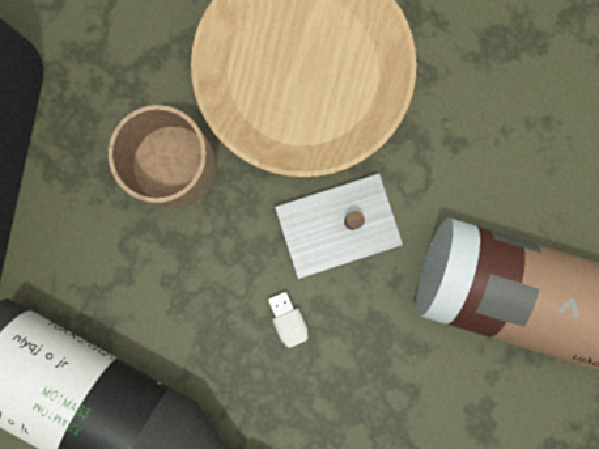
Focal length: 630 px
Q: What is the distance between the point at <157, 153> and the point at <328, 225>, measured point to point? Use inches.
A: 5
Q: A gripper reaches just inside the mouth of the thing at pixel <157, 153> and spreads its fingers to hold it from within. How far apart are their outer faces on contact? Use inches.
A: 2
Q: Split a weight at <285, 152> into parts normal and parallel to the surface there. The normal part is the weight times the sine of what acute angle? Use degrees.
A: 55
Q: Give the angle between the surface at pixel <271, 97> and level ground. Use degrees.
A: 0
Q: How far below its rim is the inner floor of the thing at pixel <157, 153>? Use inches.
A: 2
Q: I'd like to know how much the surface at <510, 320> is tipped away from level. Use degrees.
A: 34
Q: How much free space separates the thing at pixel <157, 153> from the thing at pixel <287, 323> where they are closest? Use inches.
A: 3
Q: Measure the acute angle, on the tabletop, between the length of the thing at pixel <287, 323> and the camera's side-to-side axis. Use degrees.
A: 66
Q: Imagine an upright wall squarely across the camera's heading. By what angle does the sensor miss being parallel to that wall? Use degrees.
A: 87
